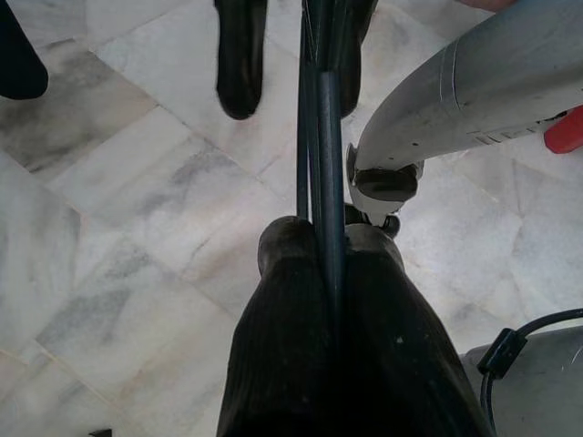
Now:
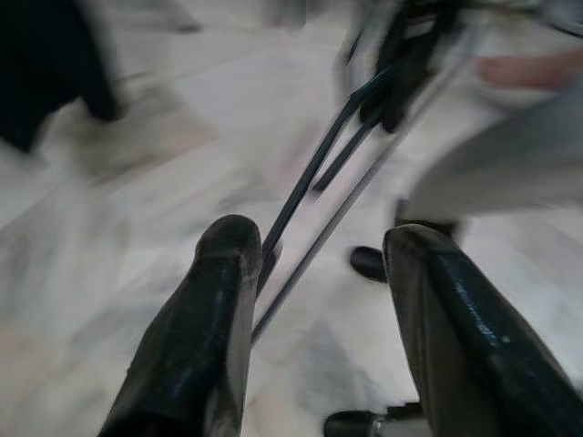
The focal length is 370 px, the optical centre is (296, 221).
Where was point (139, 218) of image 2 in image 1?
[88, 202]
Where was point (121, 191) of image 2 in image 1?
[62, 177]
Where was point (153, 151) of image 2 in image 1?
[90, 129]
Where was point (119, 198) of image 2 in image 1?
[62, 184]
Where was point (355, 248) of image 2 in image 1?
hidden
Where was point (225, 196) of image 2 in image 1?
[177, 167]
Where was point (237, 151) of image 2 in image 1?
[182, 118]
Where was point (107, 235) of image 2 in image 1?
[55, 226]
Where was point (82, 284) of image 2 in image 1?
[38, 281]
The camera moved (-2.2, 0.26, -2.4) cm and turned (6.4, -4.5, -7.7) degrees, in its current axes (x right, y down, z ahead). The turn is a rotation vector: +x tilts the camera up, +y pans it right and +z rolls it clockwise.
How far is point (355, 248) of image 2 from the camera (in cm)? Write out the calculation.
In image 1: hidden, so can't triangulate
Depth ≈ 86.7 cm
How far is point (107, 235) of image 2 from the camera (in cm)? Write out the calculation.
In image 1: (55, 226)
Lens distortion: small
Corrected for the turn = (55, 226) rotated by (-6.4, 4.5, 7.7) degrees = (92, 237)
Parallax in x = 92 - 107 = -15 px
Pixels from centre = 92 - 296 = -204 px
Depth = (focal length × move right - pixels from centre × move ahead) / parallax = (370 × (-2.2) - (-204) × (-2.4)) / (-15) = (-814 - 489.6) / (-15) = -1303.6 / (-15) = 86.9 cm
